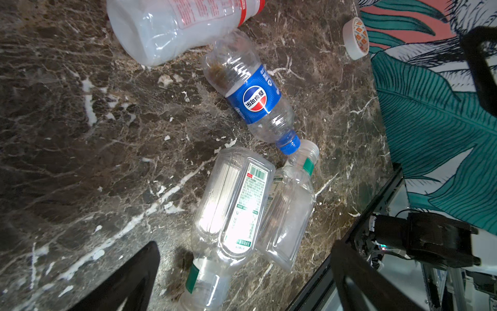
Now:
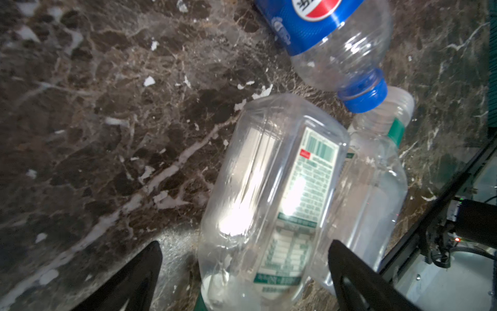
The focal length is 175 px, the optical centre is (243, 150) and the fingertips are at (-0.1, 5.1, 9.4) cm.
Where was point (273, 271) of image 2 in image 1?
[235, 236]
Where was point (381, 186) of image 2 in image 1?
[298, 196]
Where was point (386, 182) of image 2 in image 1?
[301, 194]
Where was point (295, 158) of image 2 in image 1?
[244, 178]
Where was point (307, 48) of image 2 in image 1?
[254, 122]
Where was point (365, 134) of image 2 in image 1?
[295, 167]
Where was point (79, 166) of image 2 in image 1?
[125, 185]
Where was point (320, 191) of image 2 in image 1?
[259, 195]
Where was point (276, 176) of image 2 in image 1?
[235, 186]
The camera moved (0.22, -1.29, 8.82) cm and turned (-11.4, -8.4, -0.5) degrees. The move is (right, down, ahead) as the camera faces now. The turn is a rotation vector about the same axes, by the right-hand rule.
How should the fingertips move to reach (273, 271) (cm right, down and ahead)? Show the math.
Same point in image 1: (235, 236)
Lens distortion: small
With the camera's turn undone = (235, 236) rotated by (11.4, 8.4, 0.5) degrees = (260, 196)
Disparity in y = 196 − 271 = -75 px
Pixels from centre = 196 − 150 = 46 px
Depth = (focal length × move down − pixels from centre × move ahead) ÷ disparity = (175 × (-1.29) − 46 × 8.82) ÷ (-75) = (-225.75 − 405.72) ÷ (-75) = -631.47 ÷ (-75) = 8.4 cm
Right of the camera ≈ 1.4 cm
Down from the camera ≈ 5.5 cm
Offset = (right, down, depth) − fingertips = (1.4, 5.5, 8.4) − (-0.1, 5.1, 9.4) = (1.5, 0.4, -1.0) cm
Between the fingers? yes
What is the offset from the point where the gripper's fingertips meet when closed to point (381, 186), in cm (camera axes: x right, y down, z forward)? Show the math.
Same point in image 1: (298, 196)
Lens distortion: small
With the camera's turn undone = (298, 196) rotated by (11.4, 8.4, 0.5) degrees = (325, 162)
Disparity in x = 325 − 381 = -56 px
Pixels from centre = 325 − 243 = 82 px
Depth = (focal length × move right − pixels from centre × move ahead) ÷ disparity = (175 × 0.22 − 82 × 8.82) ÷ (-56) = (38.5 − 723.24) ÷ (-56) = -684.74 ÷ (-56) = 12.2 cm
Right of the camera = (x − centre x) × depth ÷ focal length = (381 − 243) × 12.2 ÷ 175 = 9.6 cm
Down from the camera = (y − centre y) × depth ÷ focal length = (186 − 150) × 12.2 ÷ 175 = 2.5 cm
Offset = (right, down, depth) − fingertips = (9.6, 2.5, 12.2) − (-0.1, 5.1, 9.4) = (9.7, -2.6, 2.8) cm
Between the fingers? no
